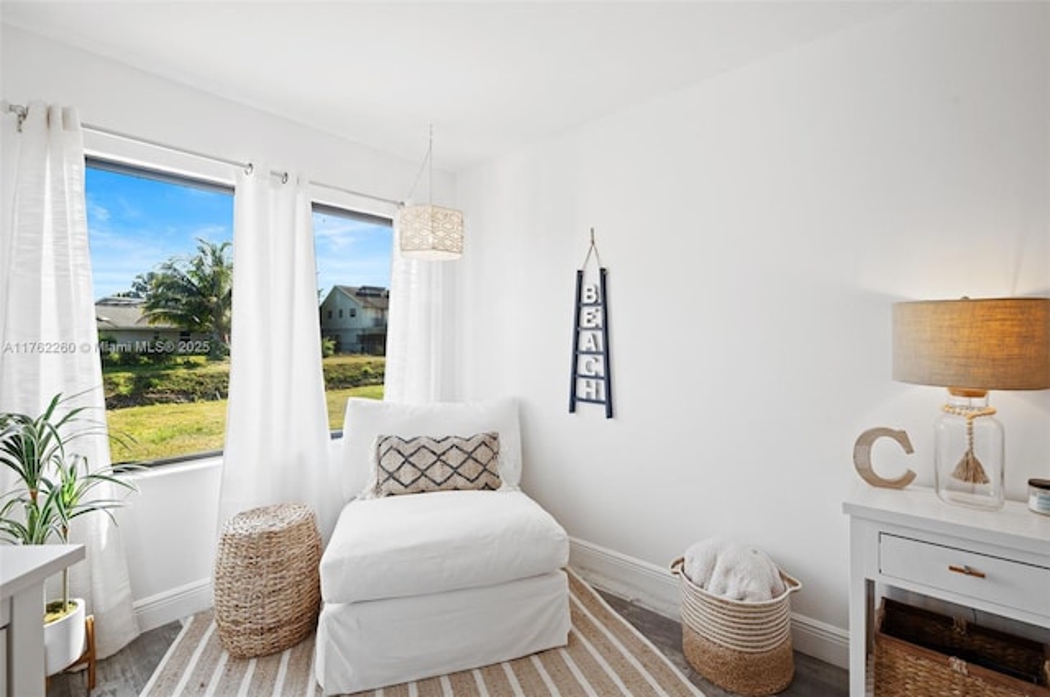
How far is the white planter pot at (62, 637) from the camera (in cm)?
166.9
